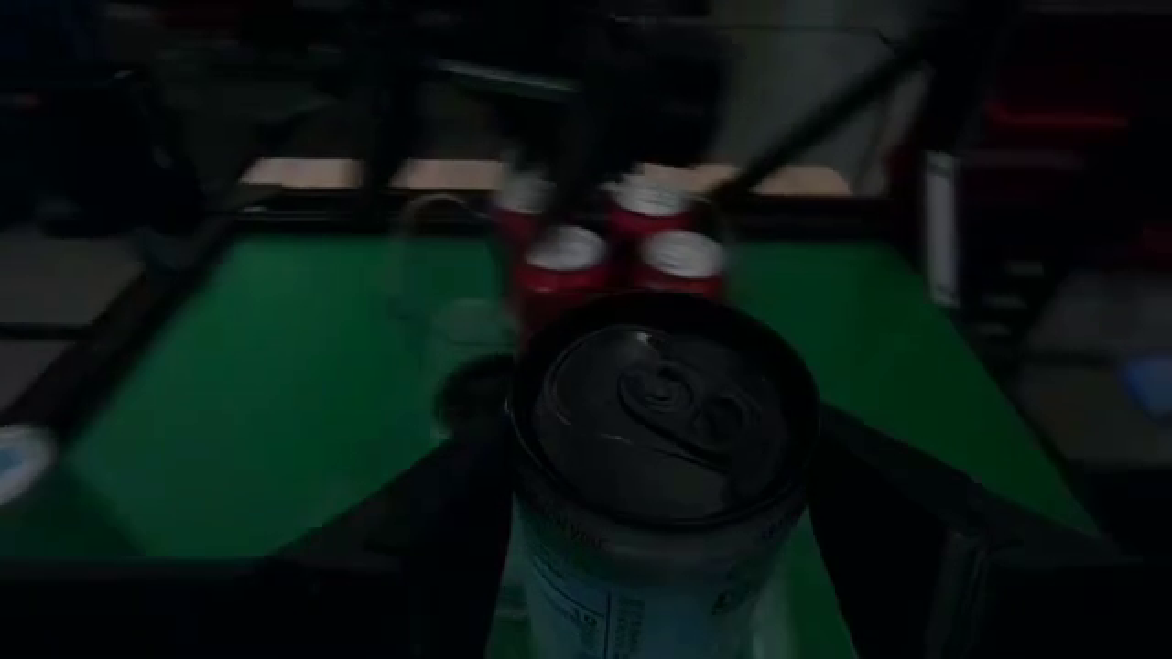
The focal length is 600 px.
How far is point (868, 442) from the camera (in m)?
0.088
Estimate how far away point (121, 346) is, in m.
0.493
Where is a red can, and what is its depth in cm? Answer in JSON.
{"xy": [563, 273], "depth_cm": 39.1}
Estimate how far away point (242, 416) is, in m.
0.450
